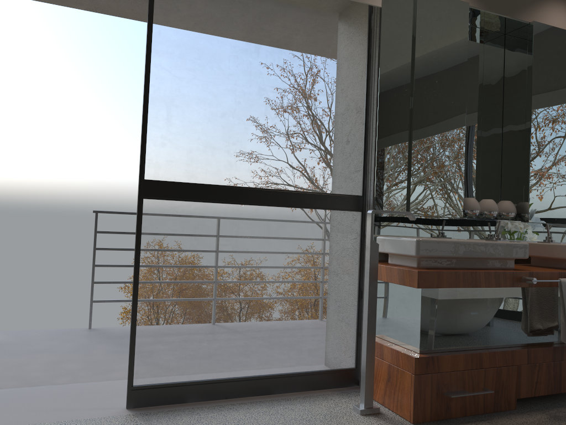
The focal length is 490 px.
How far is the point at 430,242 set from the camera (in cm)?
240

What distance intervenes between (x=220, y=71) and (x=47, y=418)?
12.1 ft

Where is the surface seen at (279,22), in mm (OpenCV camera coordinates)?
(-50, -3015, 7989)

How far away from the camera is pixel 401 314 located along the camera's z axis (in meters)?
2.49

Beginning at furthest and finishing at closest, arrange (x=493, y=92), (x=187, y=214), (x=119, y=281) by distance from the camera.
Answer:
(x=187, y=214) → (x=119, y=281) → (x=493, y=92)

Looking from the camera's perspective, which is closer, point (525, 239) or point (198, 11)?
point (525, 239)

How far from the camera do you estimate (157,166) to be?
4.83m

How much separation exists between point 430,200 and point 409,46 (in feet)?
2.96

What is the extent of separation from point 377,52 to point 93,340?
277cm

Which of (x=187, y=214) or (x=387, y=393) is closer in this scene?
(x=387, y=393)

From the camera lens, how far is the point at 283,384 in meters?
2.60

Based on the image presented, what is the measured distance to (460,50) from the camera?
2.99m

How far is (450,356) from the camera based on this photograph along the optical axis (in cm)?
236

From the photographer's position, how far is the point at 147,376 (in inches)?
266

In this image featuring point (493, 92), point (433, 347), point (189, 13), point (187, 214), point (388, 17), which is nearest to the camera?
point (433, 347)

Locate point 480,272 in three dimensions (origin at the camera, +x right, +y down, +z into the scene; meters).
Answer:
(0.98, 0.32, 2.44)

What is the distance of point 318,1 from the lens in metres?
7.59

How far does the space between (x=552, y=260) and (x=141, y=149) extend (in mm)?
2462

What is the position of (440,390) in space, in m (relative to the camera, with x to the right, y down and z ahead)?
(0.75, 0.87, 2.33)

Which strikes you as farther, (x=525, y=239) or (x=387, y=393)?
(x=525, y=239)

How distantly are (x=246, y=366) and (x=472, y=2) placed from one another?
5.32 metres

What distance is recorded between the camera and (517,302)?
102 inches

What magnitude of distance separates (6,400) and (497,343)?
2442mm
